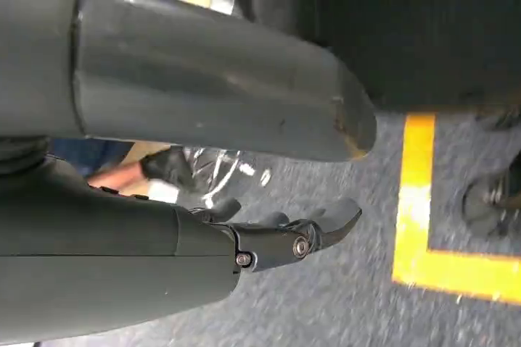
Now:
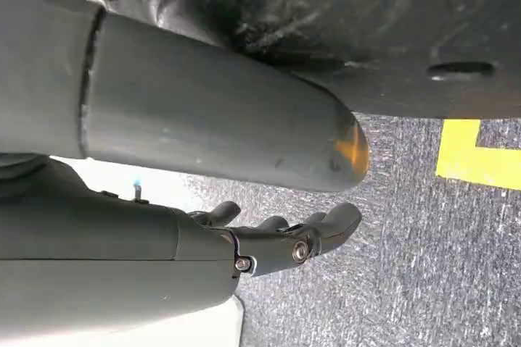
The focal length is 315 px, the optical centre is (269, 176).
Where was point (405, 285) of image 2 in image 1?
out of view
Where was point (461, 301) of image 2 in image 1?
out of view
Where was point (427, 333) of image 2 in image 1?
out of view
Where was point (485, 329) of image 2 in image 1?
out of view
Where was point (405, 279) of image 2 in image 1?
out of view
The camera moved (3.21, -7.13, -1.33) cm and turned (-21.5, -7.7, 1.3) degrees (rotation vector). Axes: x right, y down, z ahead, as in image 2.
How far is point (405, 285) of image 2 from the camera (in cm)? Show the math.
Match in image 1: out of view, so can't triangulate
Estimated depth: about 39.0 cm
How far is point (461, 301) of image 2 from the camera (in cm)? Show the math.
Match in image 1: out of view, so can't triangulate
Estimated depth: about 34.3 cm
